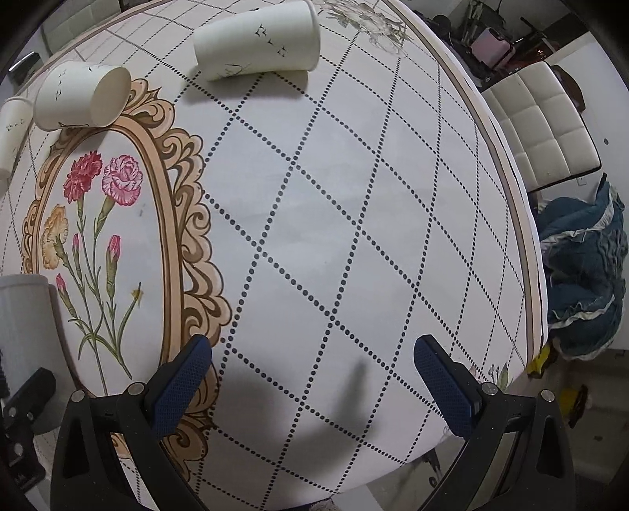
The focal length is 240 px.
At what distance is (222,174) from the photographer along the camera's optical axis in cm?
14.6

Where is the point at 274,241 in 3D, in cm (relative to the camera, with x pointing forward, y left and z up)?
(15.1, 2.4, 1.7)

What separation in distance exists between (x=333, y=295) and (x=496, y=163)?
25.8 centimetres

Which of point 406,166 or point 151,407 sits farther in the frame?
point 406,166

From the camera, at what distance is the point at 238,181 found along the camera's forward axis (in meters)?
0.148

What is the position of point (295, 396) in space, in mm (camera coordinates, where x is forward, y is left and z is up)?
(146, 11, -86)

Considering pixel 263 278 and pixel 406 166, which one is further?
pixel 406 166

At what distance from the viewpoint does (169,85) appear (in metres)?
0.139

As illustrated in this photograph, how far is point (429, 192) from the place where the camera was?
0.590 feet

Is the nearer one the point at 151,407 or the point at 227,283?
the point at 151,407

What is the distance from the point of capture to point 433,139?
0.616 ft

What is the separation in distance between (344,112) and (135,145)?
17.0 cm

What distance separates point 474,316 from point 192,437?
254mm

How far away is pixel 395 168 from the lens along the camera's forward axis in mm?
174

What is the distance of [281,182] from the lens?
15.4 cm

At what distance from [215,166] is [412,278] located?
162 mm

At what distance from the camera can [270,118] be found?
15.6 cm
